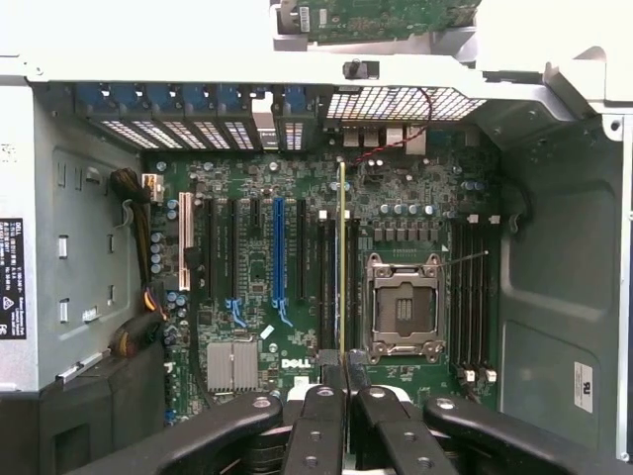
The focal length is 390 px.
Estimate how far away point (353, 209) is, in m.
0.358
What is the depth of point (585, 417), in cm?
26.1
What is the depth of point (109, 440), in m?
0.236
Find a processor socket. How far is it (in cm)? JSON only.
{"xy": [403, 319], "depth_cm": 36.0}
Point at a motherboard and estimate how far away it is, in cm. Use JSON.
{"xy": [247, 241], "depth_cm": 35.4}
